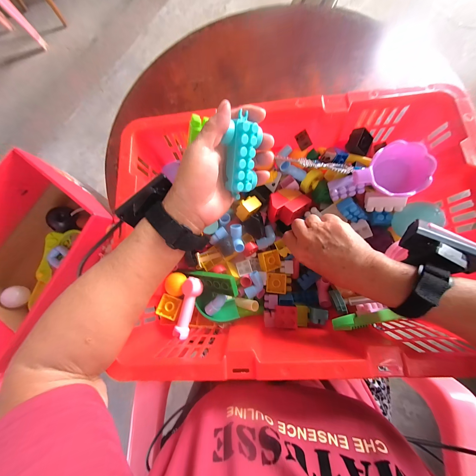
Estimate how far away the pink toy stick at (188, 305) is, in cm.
30.5
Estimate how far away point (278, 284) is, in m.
0.332
